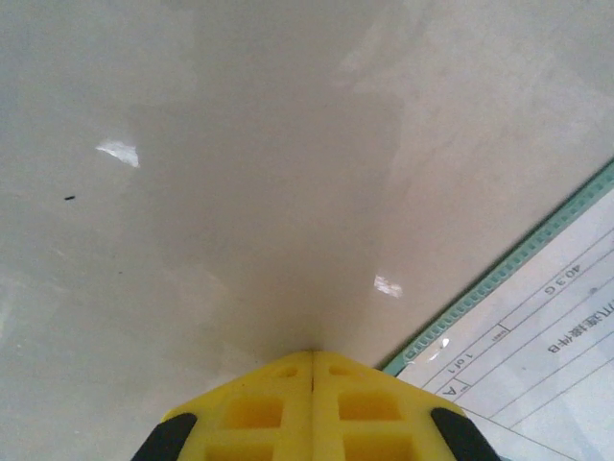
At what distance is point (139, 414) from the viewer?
0.324 ft

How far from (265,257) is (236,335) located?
23 mm

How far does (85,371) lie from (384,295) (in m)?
0.072

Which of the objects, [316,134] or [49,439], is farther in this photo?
[49,439]

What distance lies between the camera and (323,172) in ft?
0.219

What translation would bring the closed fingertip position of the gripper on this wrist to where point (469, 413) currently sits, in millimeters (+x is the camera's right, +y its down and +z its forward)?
(47, 20, 18)

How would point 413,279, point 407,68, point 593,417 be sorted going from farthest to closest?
point 593,417 > point 413,279 > point 407,68

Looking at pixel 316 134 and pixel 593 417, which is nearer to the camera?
pixel 316 134

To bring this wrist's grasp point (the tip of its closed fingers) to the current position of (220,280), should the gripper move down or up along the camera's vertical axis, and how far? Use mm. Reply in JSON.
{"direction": "up", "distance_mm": 24}

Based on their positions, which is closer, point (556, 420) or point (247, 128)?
point (247, 128)

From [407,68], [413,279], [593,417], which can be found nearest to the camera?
[407,68]

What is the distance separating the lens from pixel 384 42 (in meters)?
0.056

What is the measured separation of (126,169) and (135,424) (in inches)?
2.94

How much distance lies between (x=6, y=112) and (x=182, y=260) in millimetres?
36

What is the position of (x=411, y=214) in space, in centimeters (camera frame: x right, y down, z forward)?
(2.0, -0.3, 7.3)

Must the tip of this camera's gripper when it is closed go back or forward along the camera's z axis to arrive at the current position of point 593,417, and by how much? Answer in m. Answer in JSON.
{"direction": "forward", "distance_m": 0.024}

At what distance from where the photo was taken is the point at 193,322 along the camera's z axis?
83mm

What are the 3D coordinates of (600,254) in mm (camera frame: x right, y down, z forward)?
(65, 6, 83)

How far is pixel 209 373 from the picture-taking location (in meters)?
0.092

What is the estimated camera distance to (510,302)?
0.289 ft

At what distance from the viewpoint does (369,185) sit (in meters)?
0.069

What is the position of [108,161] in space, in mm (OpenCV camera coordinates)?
(-33, -11, 62)

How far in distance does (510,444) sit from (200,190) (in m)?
0.130

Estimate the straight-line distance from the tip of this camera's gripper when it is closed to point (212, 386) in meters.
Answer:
0.026

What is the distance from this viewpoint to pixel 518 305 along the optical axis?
3.50 inches

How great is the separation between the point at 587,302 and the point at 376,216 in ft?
0.200

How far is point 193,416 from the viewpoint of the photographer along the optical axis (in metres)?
0.063
